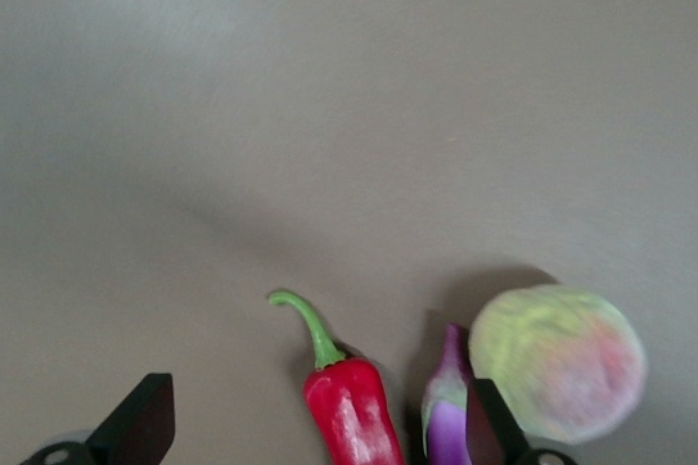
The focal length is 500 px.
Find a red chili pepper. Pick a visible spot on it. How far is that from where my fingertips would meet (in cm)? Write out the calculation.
Where the fingertips would meet: at (321, 407), depth ≈ 16.4 cm
Red chili pepper: at (343, 389), depth ≈ 26.0 cm
Forward = object depth - fingertip depth = 26.0 - 16.4 = 9.6 cm
Right of the fingertips ≈ 0.6 cm
Down from the fingertips ≈ 2.7 cm
Distance = √(forward² + right² + down²) = √(9.6² + 0.6² + 2.7²) = 10.0 cm
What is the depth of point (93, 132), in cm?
27.8
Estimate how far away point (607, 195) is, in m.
0.275
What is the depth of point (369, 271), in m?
0.283
